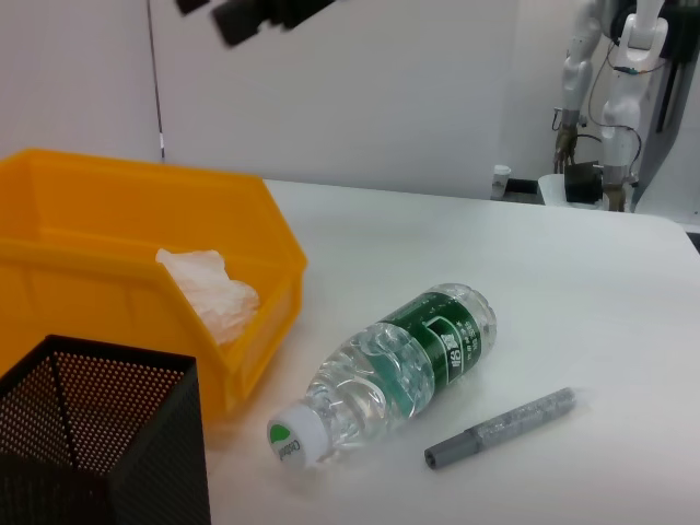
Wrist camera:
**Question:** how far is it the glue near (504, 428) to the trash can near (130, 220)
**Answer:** It comes to 11.7 in.

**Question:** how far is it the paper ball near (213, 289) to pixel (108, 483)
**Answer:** It comes to 9.0 in.

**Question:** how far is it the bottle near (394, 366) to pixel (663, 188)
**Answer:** It comes to 74.6 in.

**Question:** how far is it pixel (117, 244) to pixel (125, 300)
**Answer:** It comes to 6.0 in.

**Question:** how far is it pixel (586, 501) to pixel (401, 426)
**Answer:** It comes to 4.4 in.

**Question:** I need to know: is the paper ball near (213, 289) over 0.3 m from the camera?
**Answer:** yes

